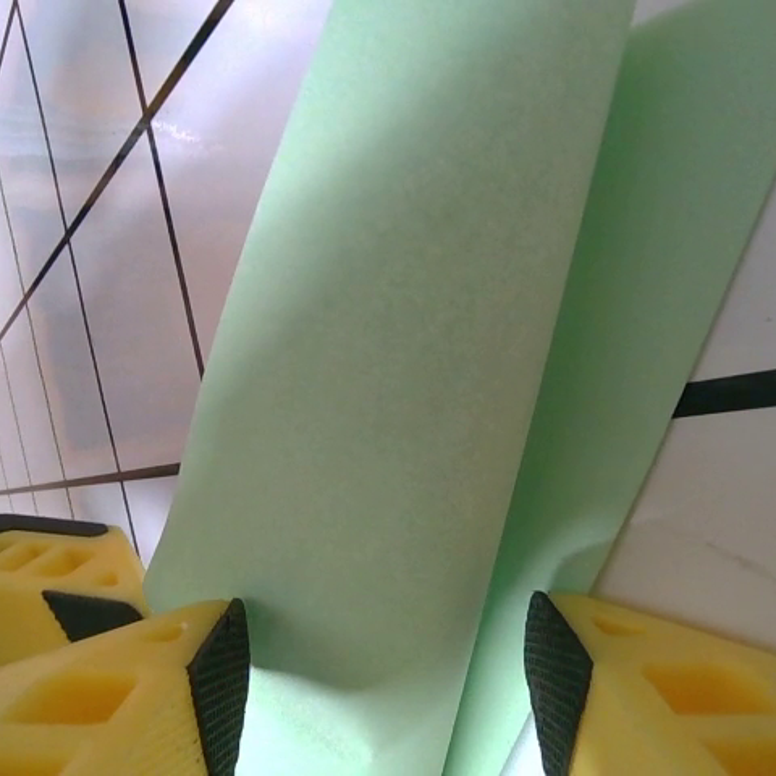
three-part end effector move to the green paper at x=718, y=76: 35 mm to the right / 73 mm up / 8 mm forward
